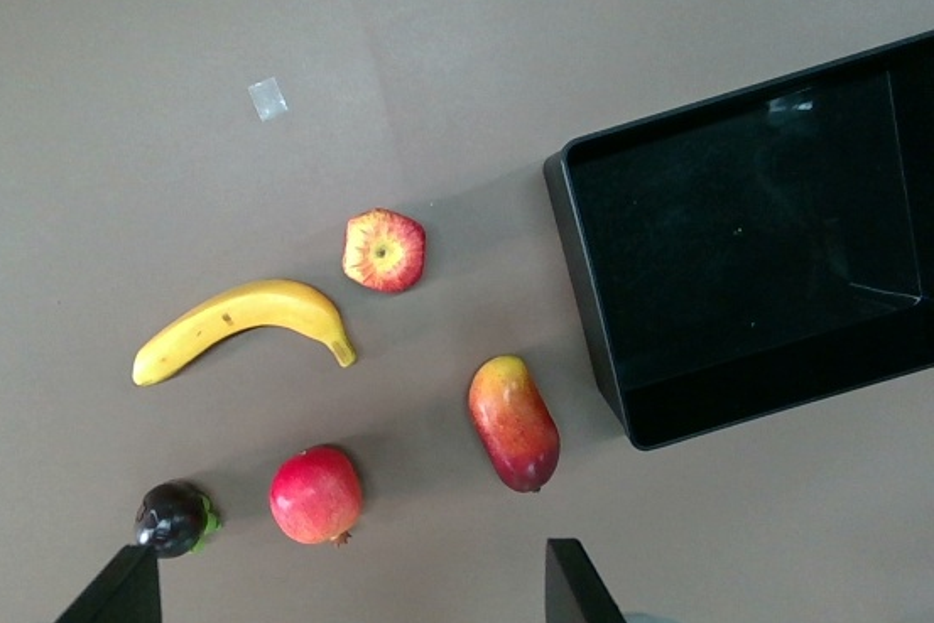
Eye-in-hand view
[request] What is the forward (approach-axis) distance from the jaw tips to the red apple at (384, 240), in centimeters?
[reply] About 34.5cm, forward only.
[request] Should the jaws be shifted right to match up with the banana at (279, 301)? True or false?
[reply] false
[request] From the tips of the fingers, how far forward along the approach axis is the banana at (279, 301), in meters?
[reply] 0.375m.
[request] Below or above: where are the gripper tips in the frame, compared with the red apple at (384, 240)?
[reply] The gripper tips appear below the red apple at (384, 240) in the frame.
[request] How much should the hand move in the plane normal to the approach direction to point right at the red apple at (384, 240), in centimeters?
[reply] The gripper should go 0.1cm left and 8.4cm up.
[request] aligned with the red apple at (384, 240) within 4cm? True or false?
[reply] false
